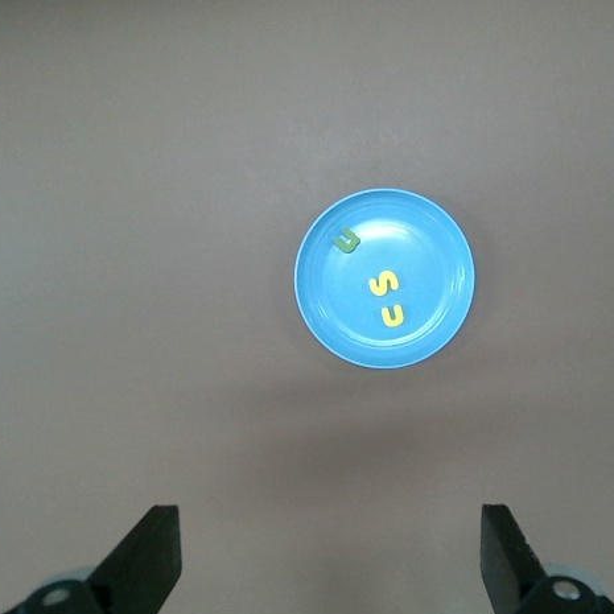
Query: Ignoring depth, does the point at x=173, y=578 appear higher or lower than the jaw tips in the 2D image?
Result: Lower.
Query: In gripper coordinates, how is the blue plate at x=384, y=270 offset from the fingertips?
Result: Right 3.2 cm / up 8.5 cm / forward 42.2 cm.
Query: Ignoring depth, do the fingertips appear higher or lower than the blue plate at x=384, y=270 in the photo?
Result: Lower.
